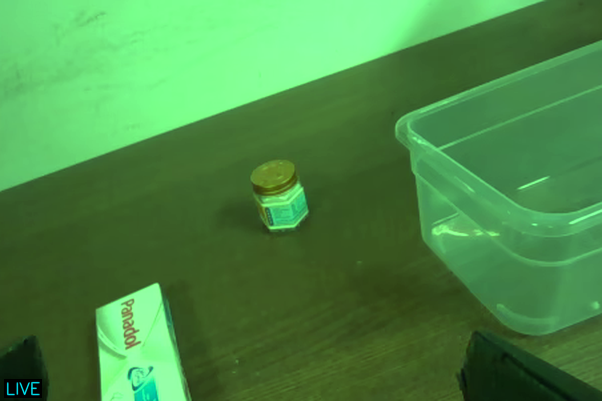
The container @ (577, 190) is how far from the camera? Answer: Roughly 33.0 cm.
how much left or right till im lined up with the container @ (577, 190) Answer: Right by 24.6 cm.
